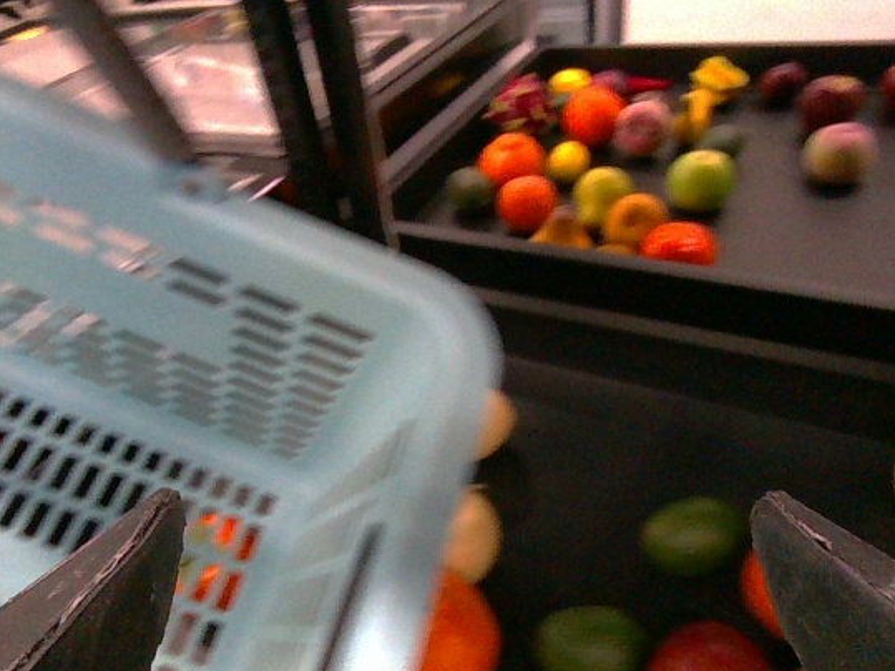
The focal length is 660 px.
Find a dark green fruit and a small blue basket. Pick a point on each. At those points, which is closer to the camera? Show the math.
Dark green fruit: at (694, 533), depth ≈ 50.7 cm
Small blue basket: at (107, 333), depth ≈ 32.5 cm
Depths: 32.5 < 50.7
Closer to the camera: small blue basket
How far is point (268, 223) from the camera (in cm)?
24.5
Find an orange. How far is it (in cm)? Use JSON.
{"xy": [462, 650], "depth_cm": 44.6}
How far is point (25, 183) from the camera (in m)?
0.25
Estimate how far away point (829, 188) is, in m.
0.94
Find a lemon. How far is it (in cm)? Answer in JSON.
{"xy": [568, 158], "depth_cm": 105.0}
